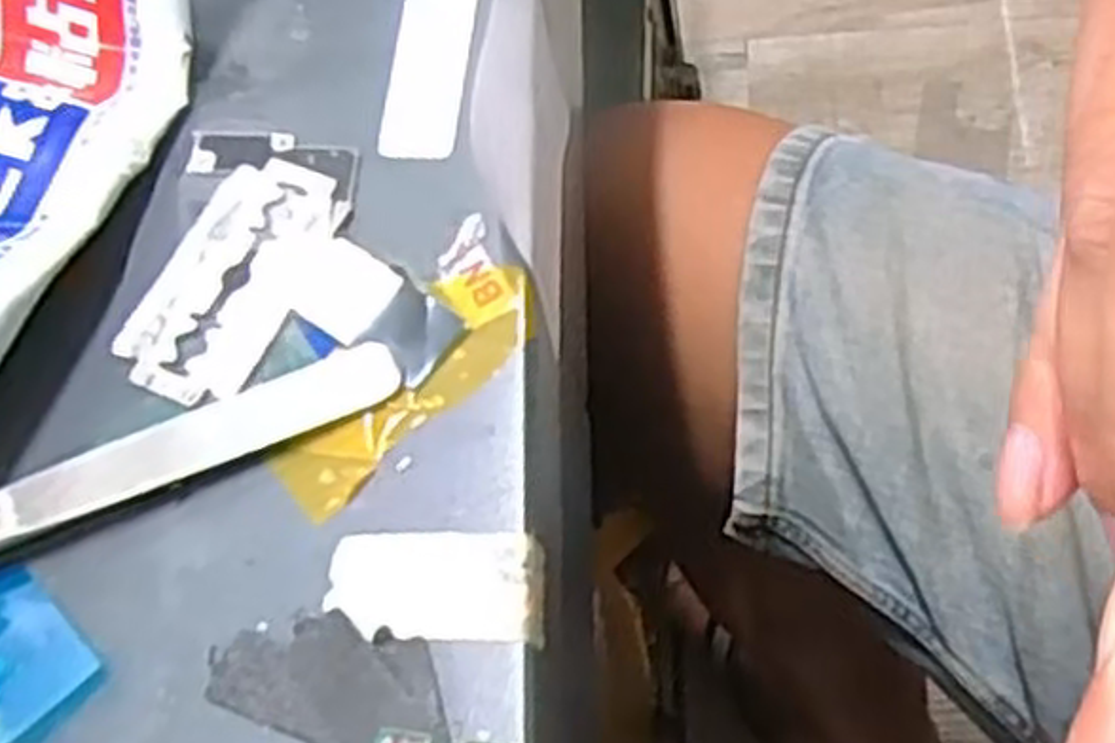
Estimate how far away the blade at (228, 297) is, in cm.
20.3
